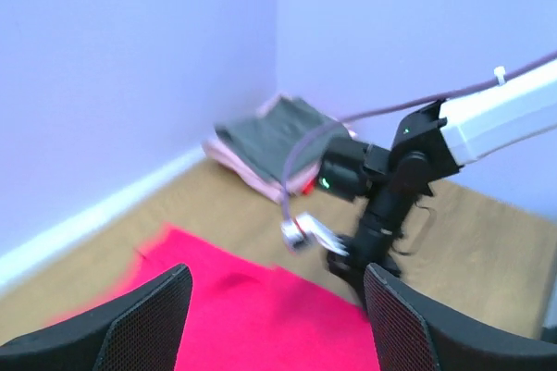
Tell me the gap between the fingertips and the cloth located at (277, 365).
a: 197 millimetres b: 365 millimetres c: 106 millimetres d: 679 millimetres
b

